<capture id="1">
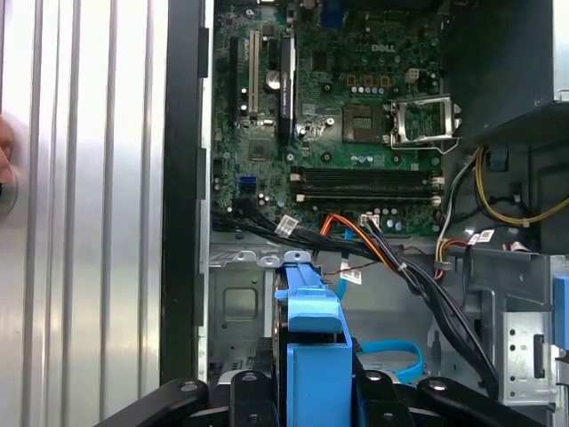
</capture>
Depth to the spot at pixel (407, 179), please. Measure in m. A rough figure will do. 0.37 m.
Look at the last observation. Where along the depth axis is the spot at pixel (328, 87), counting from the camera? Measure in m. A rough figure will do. 0.38 m.
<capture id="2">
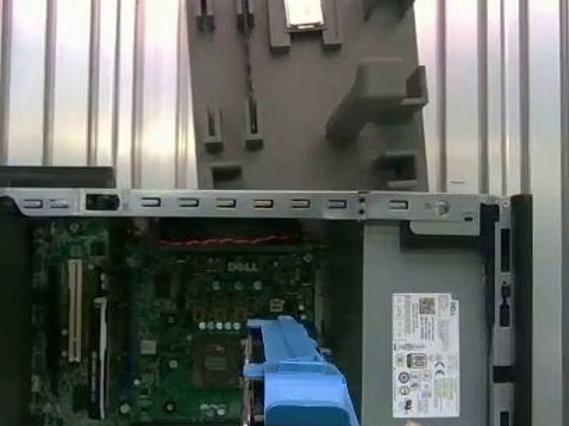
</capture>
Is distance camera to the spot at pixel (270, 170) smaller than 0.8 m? Yes.
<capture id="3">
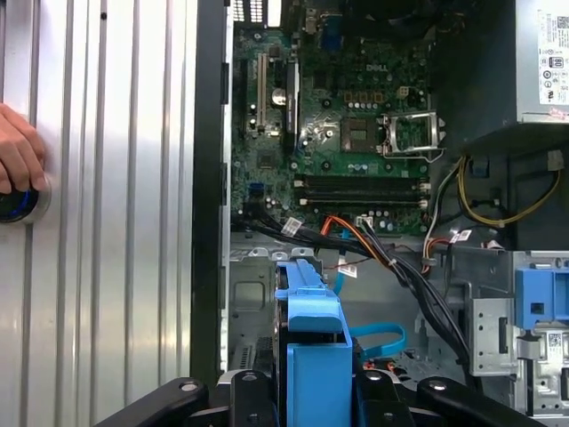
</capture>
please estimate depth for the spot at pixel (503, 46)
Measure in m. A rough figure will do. 0.30 m.
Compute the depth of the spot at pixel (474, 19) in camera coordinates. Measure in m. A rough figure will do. 0.35 m.
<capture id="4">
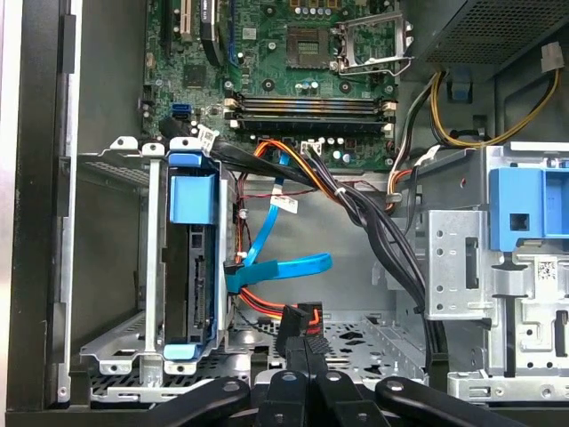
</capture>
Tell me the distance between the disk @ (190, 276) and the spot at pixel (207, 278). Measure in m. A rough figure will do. 0.01 m.
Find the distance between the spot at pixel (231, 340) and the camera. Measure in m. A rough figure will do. 0.27 m.
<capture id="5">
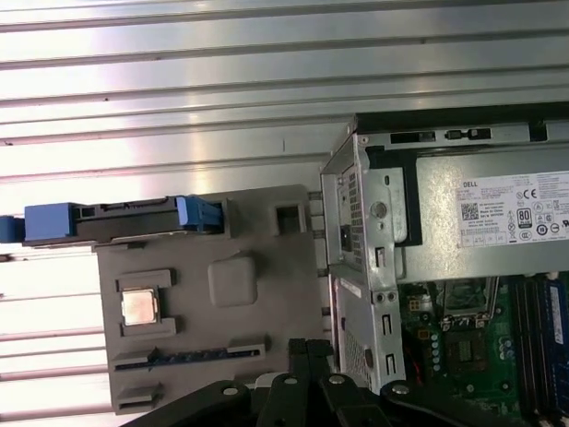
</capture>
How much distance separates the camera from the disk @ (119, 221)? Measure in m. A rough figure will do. 0.22 m.
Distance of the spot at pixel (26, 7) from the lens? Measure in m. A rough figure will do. 0.38 m.
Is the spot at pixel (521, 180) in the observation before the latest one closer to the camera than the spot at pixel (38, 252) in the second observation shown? Yes.
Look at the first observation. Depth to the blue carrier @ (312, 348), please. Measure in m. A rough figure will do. 0.11 m.
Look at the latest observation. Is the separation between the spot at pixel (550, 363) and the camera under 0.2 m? No.
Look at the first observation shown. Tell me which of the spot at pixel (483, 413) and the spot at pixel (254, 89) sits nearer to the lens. The spot at pixel (483, 413).
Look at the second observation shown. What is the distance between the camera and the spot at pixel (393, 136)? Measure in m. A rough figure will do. 0.52 m.
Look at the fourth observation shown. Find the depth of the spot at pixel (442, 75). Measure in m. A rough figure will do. 0.33 m.
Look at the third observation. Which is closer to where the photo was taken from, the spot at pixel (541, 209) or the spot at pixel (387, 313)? The spot at pixel (541, 209).
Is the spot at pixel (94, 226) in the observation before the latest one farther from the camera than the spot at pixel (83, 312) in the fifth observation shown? No.
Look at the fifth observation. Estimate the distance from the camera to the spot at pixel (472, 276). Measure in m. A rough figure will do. 0.22 m.
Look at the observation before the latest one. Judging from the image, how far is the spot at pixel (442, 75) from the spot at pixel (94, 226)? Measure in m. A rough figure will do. 0.33 m.
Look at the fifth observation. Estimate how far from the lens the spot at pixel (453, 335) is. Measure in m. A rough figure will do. 0.36 m.
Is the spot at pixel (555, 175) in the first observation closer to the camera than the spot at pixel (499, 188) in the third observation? Yes.
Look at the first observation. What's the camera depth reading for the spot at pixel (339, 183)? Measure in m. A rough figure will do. 0.36 m.
